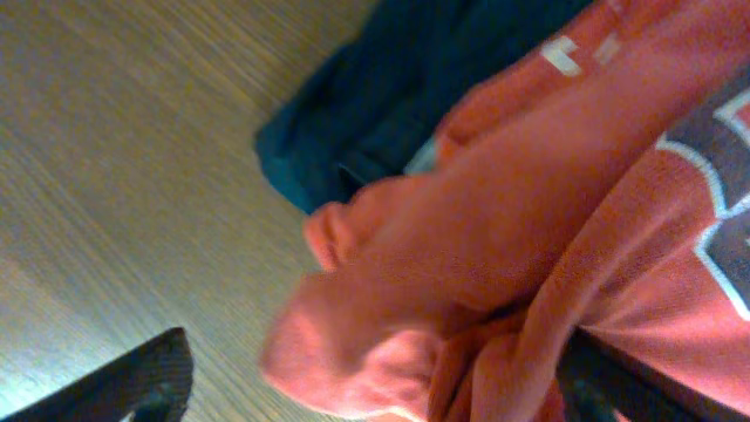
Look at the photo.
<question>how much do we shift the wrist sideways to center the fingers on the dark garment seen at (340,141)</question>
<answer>1.7 cm left.</answer>
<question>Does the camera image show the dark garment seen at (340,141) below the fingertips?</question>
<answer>No.</answer>
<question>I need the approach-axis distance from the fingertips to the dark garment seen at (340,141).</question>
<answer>12.0 cm.</answer>
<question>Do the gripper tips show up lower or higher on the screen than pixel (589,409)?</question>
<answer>Higher.</answer>
